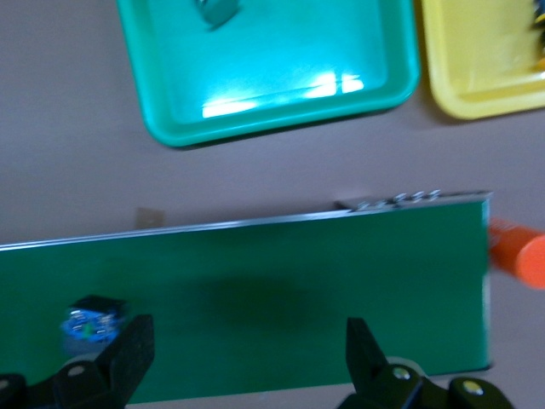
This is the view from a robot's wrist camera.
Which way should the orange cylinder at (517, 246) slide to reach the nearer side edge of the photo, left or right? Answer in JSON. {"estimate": "right"}
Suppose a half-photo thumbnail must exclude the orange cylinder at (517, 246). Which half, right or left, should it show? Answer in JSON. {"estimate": "left"}
